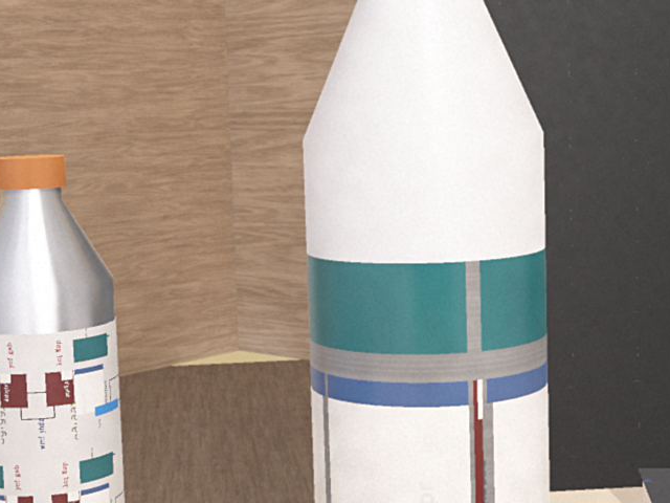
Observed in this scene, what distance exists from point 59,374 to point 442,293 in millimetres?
228

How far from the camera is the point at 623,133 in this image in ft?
4.95

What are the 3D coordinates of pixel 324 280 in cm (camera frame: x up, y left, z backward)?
(-0.9, 0.3, -45.4)

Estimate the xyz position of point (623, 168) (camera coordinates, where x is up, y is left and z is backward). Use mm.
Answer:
(85, -295, -1511)

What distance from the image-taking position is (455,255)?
0.43 metres

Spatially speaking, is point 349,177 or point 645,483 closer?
point 349,177

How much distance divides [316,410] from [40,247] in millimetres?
191

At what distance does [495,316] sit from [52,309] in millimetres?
231

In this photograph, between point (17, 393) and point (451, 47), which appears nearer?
point (451, 47)

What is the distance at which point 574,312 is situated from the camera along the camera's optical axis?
1.51 metres

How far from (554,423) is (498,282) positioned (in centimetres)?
110.5

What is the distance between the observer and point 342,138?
441 millimetres

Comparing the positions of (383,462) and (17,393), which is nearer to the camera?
(383,462)

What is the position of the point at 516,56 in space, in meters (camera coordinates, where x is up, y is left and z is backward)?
(0.194, -0.181, -1.468)

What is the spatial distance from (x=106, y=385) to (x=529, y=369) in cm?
23.4

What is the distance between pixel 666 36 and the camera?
1.51 meters

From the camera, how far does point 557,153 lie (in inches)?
58.65

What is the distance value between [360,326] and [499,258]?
46mm

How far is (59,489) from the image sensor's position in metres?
0.61

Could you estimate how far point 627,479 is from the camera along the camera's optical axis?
1547 mm

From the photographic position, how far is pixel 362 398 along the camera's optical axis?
0.45m
